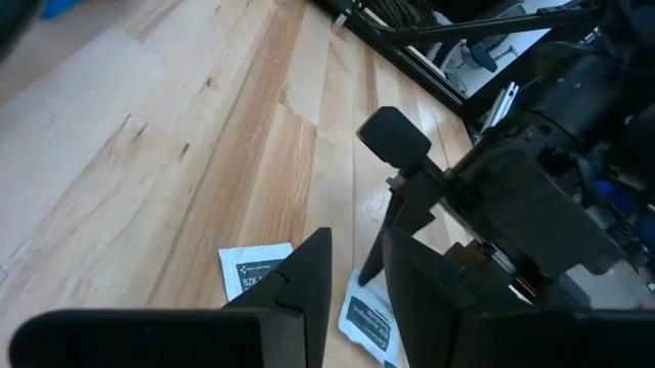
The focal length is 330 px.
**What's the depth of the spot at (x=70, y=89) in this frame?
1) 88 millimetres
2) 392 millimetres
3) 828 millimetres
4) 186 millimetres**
4

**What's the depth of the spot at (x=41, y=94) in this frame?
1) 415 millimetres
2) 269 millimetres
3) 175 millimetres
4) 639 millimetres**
3

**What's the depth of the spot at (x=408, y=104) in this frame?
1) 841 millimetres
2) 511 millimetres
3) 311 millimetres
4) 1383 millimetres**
2

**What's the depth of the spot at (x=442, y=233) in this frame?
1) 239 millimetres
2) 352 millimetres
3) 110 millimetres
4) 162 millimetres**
2

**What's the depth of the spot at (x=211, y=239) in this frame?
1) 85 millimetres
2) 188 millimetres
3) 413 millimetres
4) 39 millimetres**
2

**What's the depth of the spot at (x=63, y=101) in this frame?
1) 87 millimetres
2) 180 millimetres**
2

